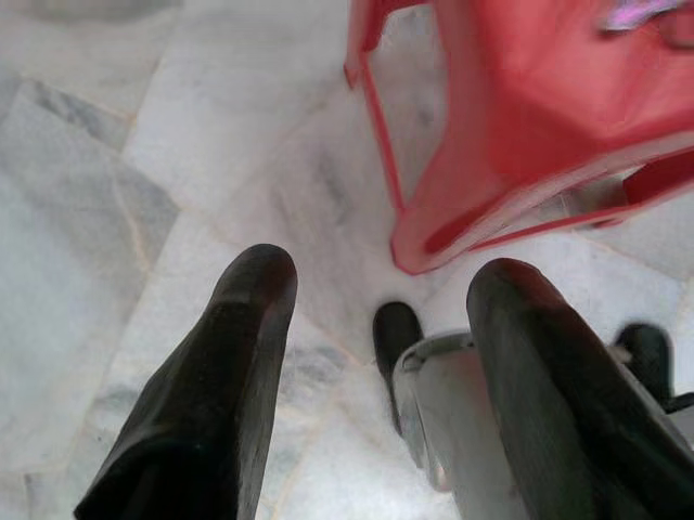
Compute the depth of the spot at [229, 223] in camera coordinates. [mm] 655
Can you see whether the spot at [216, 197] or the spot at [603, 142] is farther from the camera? spot at [216, 197]
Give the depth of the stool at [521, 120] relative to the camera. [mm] 208
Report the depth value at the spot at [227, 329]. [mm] 69
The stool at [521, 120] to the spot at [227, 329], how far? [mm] 188
